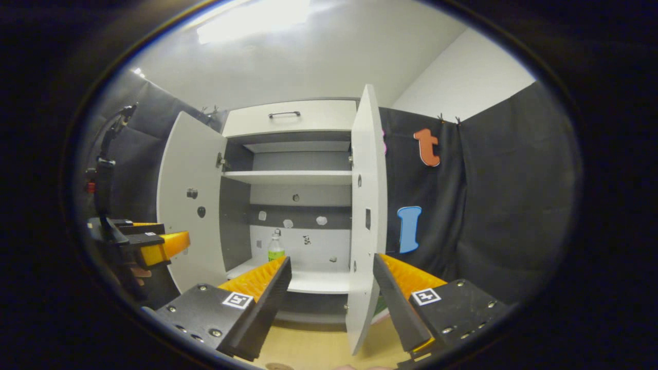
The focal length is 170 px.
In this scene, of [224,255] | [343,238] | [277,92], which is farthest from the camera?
[277,92]

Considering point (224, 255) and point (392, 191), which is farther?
point (392, 191)

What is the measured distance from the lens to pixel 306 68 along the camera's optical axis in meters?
1.492

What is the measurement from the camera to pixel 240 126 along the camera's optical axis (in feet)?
1.753

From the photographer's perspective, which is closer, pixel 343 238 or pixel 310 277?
pixel 310 277

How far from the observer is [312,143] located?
66.6 centimetres

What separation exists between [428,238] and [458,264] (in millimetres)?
380

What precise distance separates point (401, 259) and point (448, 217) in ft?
1.389

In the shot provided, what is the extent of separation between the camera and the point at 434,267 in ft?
2.696

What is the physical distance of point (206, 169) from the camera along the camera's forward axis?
0.428 m

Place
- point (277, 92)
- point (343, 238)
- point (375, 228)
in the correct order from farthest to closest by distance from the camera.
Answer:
point (277, 92) > point (343, 238) > point (375, 228)

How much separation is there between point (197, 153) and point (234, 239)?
1.421 ft

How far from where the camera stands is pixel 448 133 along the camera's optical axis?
913 millimetres

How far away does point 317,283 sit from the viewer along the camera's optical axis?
0.564 meters

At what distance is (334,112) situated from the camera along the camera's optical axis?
0.550m

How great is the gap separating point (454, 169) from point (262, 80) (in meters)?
2.390

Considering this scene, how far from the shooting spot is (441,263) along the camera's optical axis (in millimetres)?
823

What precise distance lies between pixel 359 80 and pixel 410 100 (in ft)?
2.508

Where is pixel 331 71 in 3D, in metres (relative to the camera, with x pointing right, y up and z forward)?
(0.031, 1.699, 1.596)

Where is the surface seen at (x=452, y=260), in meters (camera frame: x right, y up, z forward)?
(0.872, -0.578, 0.821)

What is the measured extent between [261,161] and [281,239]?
46.2cm

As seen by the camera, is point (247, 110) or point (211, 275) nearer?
point (211, 275)

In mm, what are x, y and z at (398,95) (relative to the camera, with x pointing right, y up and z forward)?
(1089, 1676, 2054)
